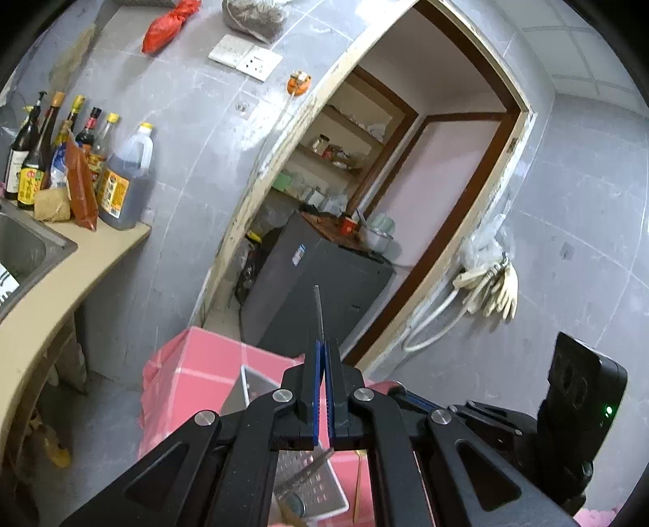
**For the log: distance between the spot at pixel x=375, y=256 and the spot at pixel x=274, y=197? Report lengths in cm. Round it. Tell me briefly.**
It comes to 97 cm.

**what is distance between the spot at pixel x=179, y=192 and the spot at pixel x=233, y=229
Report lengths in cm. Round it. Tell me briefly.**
roughly 18 cm

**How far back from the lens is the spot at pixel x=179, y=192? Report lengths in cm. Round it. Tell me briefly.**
I'd estimate 53 cm.

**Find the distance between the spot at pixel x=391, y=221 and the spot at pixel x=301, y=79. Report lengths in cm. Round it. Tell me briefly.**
Roughly 118 cm in a straight line.

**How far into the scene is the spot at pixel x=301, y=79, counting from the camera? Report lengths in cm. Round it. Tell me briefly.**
44 cm.

